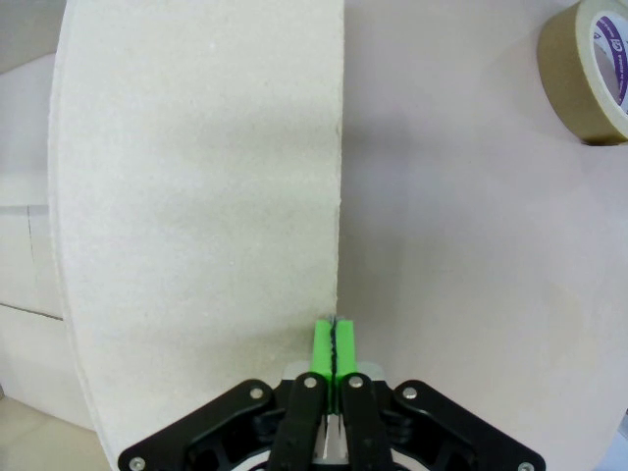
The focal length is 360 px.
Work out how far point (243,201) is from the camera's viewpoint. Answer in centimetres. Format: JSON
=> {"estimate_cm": 12.6}
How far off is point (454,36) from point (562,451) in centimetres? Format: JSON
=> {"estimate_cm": 40.3}
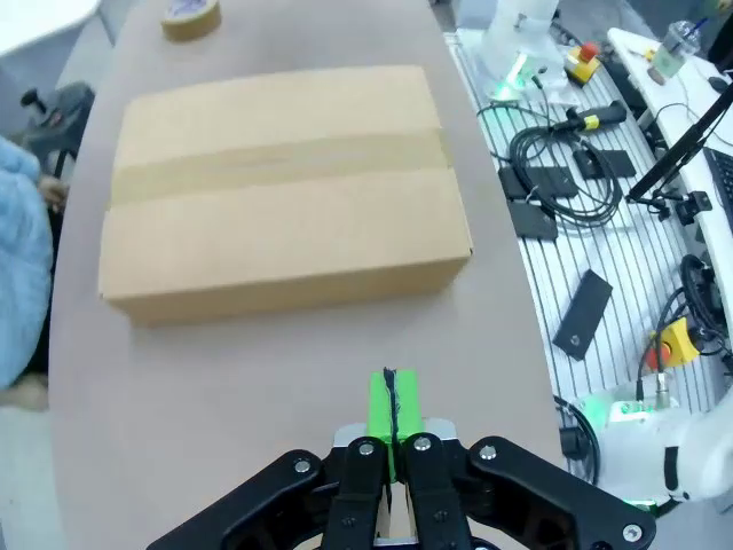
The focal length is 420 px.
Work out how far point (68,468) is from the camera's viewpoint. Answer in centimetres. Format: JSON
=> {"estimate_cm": 35.6}
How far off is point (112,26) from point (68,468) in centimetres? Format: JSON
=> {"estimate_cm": 119.2}
